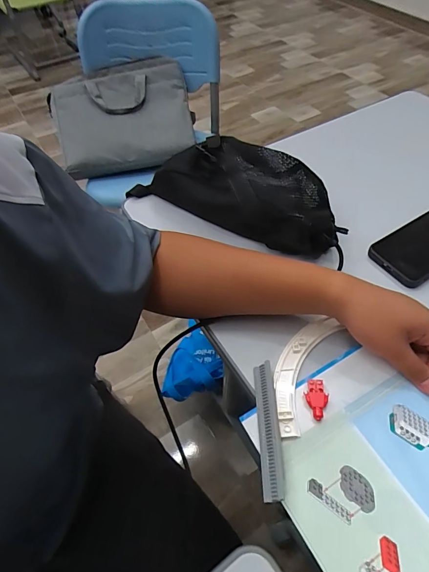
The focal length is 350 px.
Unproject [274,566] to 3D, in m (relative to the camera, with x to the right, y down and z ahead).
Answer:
(0.050, 0.231, 0.292)

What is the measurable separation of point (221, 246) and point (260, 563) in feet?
0.971

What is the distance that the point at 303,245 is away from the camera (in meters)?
0.461

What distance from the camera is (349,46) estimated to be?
224.9cm

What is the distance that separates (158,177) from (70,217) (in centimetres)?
26.9

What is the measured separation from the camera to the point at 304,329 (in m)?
0.410

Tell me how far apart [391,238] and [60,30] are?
2.373 m

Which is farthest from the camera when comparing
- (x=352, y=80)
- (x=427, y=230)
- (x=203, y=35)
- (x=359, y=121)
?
(x=352, y=80)

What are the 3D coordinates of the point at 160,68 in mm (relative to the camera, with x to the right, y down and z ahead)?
(-152, -607, 991)

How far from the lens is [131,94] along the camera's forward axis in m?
0.981

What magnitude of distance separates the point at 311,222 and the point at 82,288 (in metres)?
0.289

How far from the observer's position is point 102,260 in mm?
299

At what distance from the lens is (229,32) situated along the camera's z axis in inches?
89.36

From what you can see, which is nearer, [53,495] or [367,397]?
[53,495]

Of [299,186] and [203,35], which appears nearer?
[299,186]

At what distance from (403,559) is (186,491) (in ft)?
1.025

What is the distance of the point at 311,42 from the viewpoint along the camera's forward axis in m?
2.197

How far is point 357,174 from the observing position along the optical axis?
749mm

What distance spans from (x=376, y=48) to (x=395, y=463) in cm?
272.1

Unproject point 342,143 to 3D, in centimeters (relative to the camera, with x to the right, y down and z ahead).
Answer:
(26.2, -29.2, 72.8)

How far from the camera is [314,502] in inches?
12.19

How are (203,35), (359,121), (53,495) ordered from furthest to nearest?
(203,35) > (359,121) > (53,495)

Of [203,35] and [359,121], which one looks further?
[203,35]
